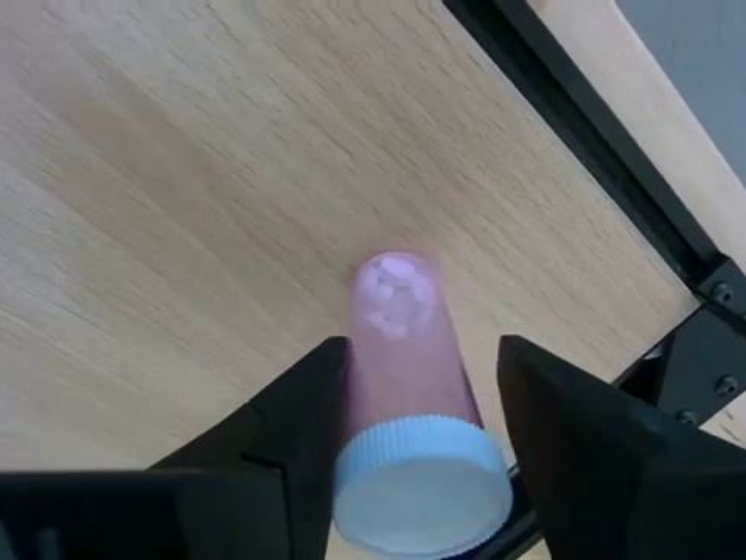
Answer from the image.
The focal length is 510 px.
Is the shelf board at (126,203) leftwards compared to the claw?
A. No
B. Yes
B
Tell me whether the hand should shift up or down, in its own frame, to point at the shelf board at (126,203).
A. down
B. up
B
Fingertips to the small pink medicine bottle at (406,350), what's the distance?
14 mm
